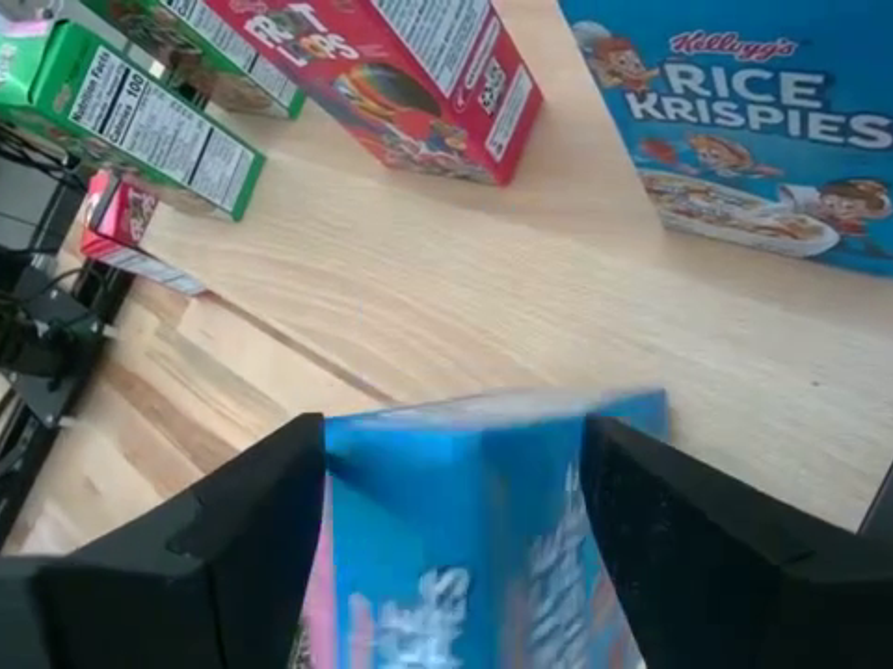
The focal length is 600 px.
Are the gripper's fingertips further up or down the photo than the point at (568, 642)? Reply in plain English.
The gripper's fingertips are further up in the photo.
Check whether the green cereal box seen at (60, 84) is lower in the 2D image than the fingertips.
No.
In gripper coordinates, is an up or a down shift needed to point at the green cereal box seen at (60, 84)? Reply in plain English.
In the gripper frame, pointing straight at the green cereal box seen at (60, 84) requires the gripper to move up.
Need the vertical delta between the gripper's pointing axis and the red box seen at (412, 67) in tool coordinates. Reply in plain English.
The up/down offset of the red box seen at (412, 67) from the tool axis, in the end effector's frame, is 70 mm up.
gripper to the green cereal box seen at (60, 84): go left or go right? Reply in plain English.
In this image, the green cereal box seen at (60, 84) sits on the gripper's left.
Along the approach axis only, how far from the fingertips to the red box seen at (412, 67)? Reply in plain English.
Along the tool axis, the red box seen at (412, 67) sits beyond the tool tip by 114 mm.
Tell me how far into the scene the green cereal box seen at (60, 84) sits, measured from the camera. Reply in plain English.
The camera is separated from the green cereal box seen at (60, 84) by 254 mm.
